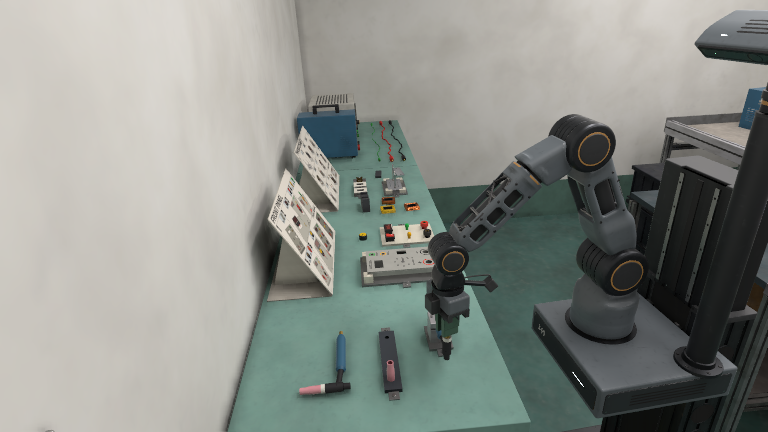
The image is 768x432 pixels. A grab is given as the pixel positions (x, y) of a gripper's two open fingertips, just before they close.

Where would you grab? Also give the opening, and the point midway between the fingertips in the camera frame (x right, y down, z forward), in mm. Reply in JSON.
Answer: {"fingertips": [[377, 361], [401, 359]], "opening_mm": 59, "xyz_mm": [14, 347, 1120]}

